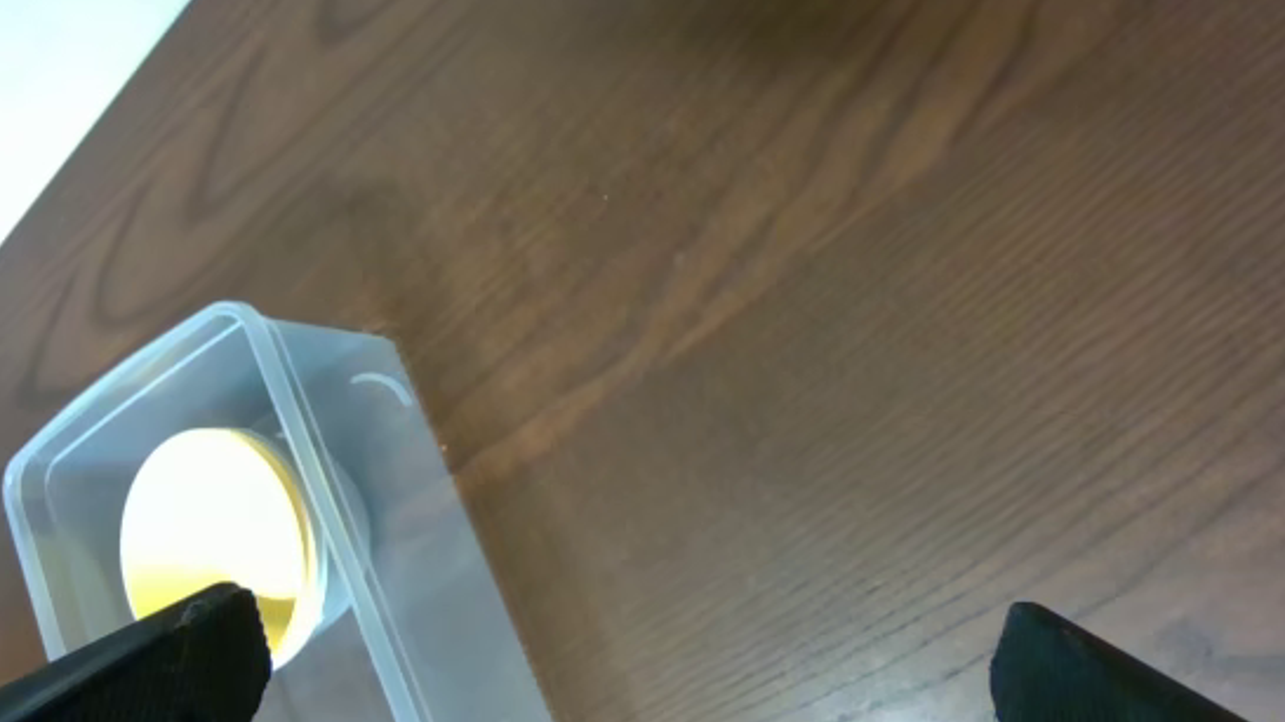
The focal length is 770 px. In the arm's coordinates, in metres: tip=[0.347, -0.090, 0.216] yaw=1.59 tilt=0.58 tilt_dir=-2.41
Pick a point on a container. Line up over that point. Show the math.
Container: pixel (403, 718)
Spot straight below the gripper: (848, 467)
Gap right in the picture ≈ -0.142 m
Gap up in the picture ≈ -0.089 m
Picture right, in the arm's axes = (cos(yaw), sin(yaw)) = (cos(1.59), sin(1.59)) = (-0.019, 1.000)
Picture up, in the arm's axes = (-sin(yaw), cos(yaw)) = (-1.000, -0.019)
Move = gap right × picture right + gap up × picture up = -0.142 × (-0.019, 1.000) + (-0.089) × (-1.000, -0.019) = (0.092, -0.140) m
Target = tip + move = (0.347, -0.090) + (0.092, -0.140) = (0.439, -0.230) m
Distance to move = √(0.092² + (-0.140)²) = 0.168 m
Already lined up (within 0.02 m)? 0.168 ≥ 0.02, so no
